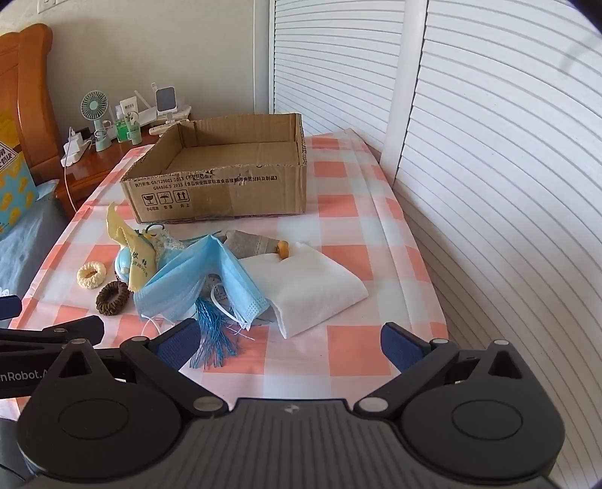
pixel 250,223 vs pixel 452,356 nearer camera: pixel 452,356
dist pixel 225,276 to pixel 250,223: 14.0 centimetres
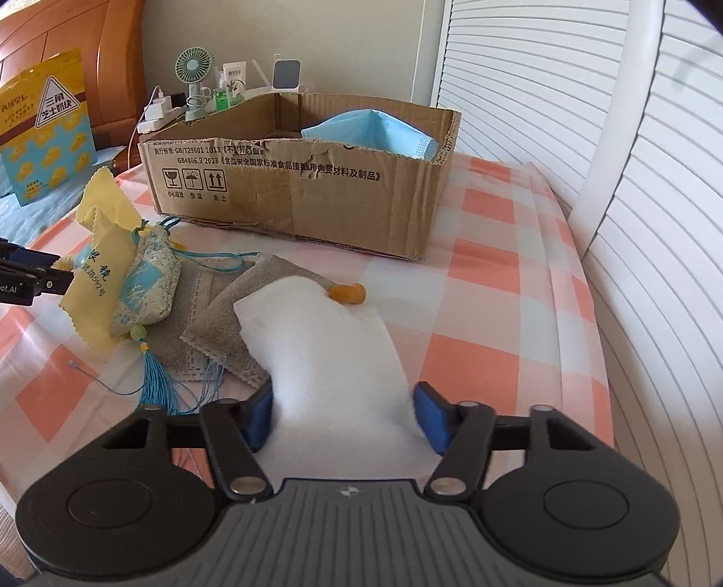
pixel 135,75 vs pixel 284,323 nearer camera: pixel 284,323
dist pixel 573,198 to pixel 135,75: 103.2 centimetres
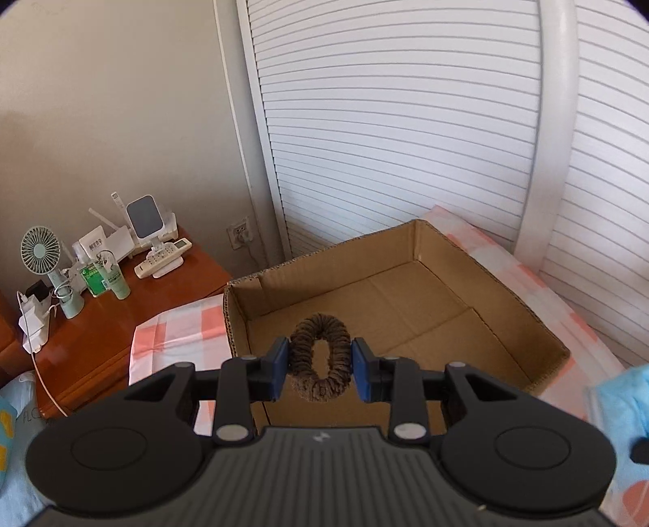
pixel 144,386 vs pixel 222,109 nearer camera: pixel 144,386
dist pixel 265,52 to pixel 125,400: 83.8 centimetres
